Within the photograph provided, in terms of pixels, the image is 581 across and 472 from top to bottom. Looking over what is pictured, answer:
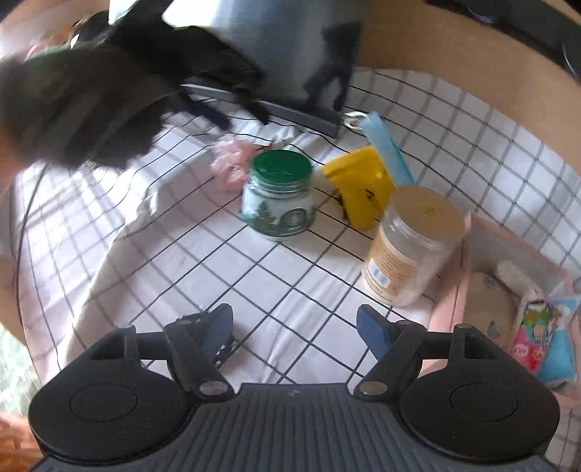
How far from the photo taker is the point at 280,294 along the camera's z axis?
27.5 cm

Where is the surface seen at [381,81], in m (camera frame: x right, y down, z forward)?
(0.124, -0.259, 0.329)

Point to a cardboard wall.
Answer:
[454,55]

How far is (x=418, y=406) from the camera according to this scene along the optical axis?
0.050m

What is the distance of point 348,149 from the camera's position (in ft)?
1.214

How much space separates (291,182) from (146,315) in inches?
7.96

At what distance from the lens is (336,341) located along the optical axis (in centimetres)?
24.9

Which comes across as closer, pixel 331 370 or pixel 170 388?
pixel 170 388

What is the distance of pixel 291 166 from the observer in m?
0.279

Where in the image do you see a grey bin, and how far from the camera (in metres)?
(291, 55), 0.265 metres

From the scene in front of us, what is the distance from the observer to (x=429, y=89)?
0.979 ft

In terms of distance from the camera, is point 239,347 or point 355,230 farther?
point 355,230

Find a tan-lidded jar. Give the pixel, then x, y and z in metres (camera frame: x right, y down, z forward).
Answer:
(410, 247), at (0.092, -0.009, 0.210)

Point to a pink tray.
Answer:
[468, 291]

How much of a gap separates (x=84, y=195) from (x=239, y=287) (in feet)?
1.125

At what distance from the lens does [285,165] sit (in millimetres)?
279

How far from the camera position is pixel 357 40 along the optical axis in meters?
0.215

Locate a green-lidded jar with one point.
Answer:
(280, 196)

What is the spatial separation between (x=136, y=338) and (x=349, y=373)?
199 millimetres

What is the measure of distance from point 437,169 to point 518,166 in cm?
12.8

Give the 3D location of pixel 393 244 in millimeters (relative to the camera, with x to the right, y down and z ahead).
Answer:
(81, -11, 221)

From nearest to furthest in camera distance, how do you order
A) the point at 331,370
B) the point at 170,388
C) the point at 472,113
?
the point at 170,388 < the point at 331,370 < the point at 472,113

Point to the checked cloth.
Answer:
(203, 261)
